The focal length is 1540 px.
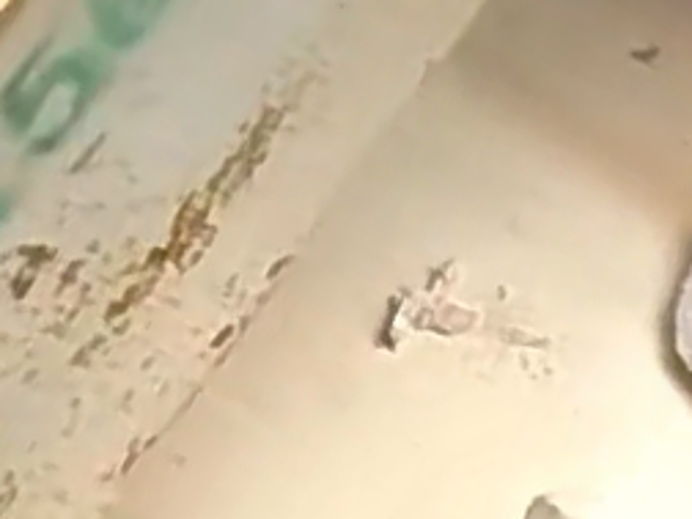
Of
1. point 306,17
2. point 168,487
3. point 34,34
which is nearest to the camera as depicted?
point 34,34

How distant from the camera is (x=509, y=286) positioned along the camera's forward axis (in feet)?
1.745

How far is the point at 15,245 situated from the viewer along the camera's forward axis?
27.0 cm

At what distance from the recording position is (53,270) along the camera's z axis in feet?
0.952

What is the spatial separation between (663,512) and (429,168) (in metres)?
0.140

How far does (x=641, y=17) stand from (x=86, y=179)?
12.48 inches

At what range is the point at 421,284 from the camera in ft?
1.744

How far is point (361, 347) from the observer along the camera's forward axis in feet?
1.732

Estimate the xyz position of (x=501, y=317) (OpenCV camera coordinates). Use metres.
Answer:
(0.053, 0.020, 0.531)

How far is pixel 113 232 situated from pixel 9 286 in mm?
32

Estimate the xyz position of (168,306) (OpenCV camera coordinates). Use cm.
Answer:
(-4.0, 1.0, 36.1)

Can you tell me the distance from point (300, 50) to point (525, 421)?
0.223m

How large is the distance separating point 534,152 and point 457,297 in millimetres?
58

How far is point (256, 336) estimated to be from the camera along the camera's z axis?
1.719 feet

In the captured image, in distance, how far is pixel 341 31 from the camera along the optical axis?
34.8cm

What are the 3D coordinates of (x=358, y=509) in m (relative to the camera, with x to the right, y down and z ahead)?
(0.005, 0.082, 0.518)

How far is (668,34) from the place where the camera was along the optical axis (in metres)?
0.546

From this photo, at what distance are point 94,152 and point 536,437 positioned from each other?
0.278m

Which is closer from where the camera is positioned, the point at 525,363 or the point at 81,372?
the point at 81,372

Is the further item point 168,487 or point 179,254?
point 168,487

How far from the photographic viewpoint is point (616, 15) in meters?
0.548

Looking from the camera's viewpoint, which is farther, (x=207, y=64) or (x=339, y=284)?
(x=339, y=284)

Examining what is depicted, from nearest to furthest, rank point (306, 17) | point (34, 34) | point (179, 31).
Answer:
point (34, 34) < point (179, 31) < point (306, 17)
